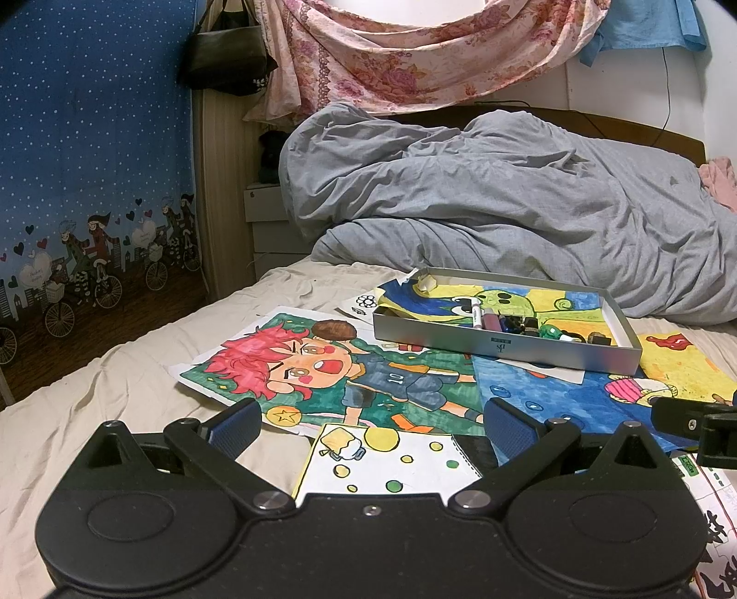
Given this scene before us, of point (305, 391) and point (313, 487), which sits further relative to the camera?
point (305, 391)

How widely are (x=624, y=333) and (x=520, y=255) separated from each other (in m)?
0.248

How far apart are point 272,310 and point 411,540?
20.22 inches

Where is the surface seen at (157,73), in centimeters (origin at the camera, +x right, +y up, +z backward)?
(-65.9, 74.1, -68.8)

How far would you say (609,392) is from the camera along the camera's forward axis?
0.995 feet

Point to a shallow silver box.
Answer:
(507, 343)

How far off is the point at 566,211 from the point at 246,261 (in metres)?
1.144

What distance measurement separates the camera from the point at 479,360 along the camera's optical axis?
1.287 ft

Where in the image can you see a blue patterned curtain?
(92,161)

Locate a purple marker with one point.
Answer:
(478, 314)

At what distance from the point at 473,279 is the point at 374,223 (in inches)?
10.93

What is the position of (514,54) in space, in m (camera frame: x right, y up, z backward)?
(0.525, 0.987, -0.930)

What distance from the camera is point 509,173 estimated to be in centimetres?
63.4

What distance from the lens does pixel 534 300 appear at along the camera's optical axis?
1.803ft

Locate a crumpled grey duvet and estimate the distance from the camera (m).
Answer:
[507, 194], 0.616 m

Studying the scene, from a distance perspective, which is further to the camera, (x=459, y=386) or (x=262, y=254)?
(x=262, y=254)

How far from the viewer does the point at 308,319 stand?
505 mm

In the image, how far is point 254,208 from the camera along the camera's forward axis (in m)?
1.222

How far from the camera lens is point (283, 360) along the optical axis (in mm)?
394

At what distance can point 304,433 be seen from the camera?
0.274 m

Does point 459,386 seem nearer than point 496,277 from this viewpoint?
Yes

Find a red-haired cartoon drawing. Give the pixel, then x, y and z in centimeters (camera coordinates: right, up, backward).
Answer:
(295, 369), at (-8.8, -5.8, -37.5)
